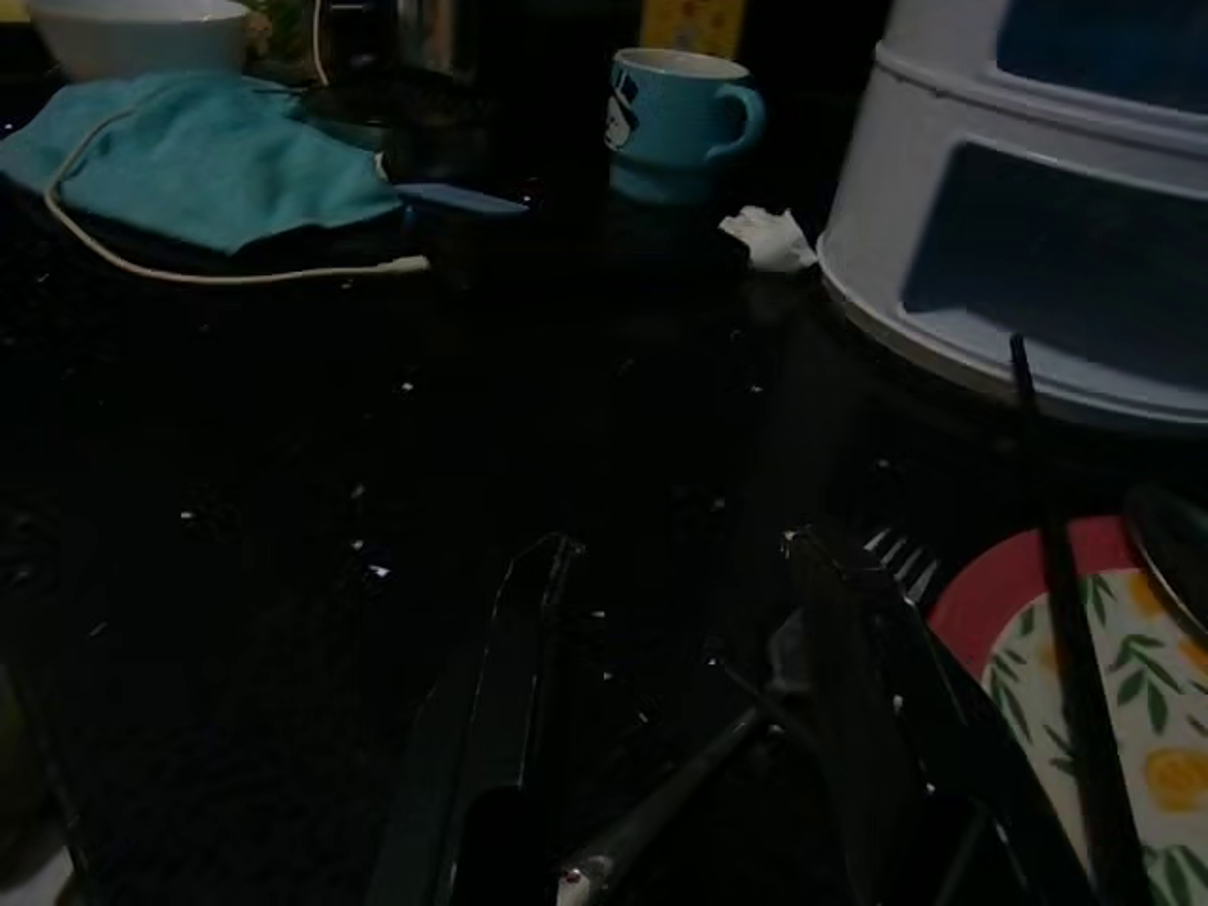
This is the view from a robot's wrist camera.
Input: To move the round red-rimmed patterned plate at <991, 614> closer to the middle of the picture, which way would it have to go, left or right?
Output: left
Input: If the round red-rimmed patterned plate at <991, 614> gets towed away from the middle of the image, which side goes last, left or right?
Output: left
